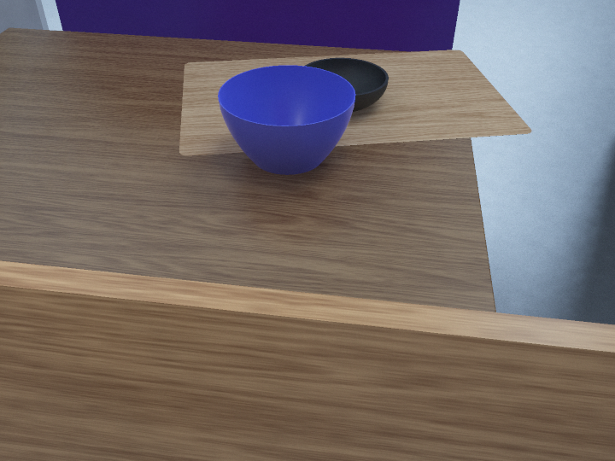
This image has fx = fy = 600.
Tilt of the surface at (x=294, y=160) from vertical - 27 deg
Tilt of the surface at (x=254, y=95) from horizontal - 72 deg
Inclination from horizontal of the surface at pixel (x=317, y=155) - 62 deg
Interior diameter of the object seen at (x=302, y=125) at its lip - 8.0 inches
